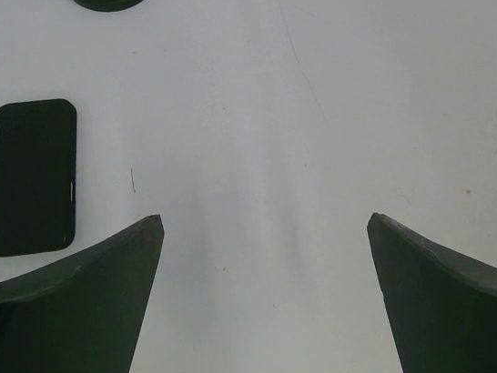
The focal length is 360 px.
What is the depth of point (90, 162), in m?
0.353
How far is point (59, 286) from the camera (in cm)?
7.9
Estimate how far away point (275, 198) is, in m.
0.351
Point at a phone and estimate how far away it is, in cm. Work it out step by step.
Position in the image: (32, 201)
Edges: (30, 253), (32, 102)
Apparent span = sqrt((32 - 30)**2 + (253 - 102)**2) = 151 px
Actual span ~ 15.1 cm
Depth = focal length * actual span / apparent span = 360 * 15.1 / 151 = 36.0 cm
